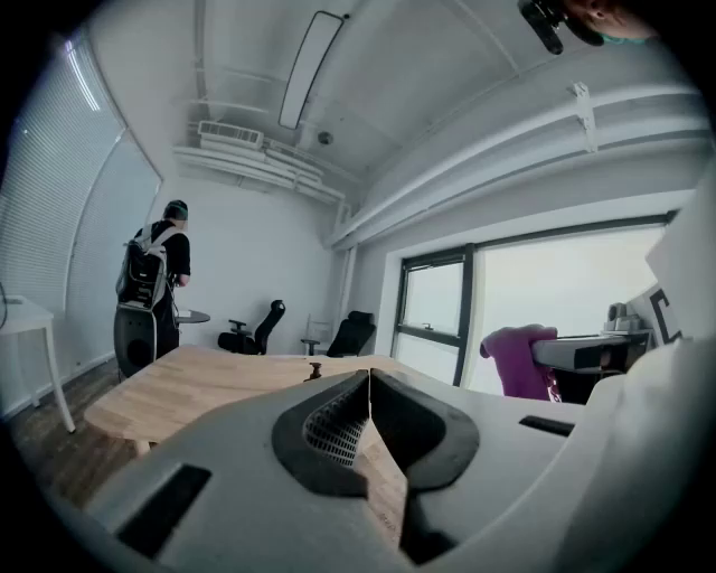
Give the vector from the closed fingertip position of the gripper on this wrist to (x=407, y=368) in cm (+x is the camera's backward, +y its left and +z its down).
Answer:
(-91.2, -27.4, 47.7)

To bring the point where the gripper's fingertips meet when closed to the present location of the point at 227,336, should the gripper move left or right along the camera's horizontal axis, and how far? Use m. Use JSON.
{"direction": "left", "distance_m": 1.649}

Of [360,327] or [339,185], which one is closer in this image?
[360,327]

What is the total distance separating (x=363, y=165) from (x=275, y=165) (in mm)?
1326

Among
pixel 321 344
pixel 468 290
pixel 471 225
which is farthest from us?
pixel 321 344

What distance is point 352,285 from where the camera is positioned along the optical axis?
8.672 ft

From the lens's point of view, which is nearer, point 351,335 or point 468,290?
point 468,290

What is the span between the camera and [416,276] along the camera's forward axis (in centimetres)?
202.2

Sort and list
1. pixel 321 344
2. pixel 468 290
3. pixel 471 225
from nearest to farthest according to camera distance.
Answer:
pixel 471 225 < pixel 468 290 < pixel 321 344

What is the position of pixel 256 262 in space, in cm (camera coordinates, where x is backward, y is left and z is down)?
(-220.5, 155.9, -36.1)

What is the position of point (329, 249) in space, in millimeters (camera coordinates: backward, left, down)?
(-2817, 593, -655)

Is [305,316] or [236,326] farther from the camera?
[305,316]

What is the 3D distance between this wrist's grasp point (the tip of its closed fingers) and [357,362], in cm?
104.2

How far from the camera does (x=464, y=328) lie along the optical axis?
1.331 m

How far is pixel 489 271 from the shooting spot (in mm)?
1286

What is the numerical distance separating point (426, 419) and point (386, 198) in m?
1.490

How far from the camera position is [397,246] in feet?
6.249

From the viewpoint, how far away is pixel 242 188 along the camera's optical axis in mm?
2079

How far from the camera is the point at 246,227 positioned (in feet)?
6.990

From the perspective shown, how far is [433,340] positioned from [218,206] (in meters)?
3.337

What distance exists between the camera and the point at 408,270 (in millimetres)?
2099

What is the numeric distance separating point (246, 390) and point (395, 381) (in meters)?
0.690

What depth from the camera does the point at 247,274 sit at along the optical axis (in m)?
2.132

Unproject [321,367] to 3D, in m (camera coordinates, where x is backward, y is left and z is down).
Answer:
(-0.868, 0.235, 0.444)

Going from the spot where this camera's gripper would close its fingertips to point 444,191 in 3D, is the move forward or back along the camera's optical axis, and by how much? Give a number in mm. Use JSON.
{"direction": "forward", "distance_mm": 965}

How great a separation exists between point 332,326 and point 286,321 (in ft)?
2.392

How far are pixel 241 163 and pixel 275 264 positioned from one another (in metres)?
1.554
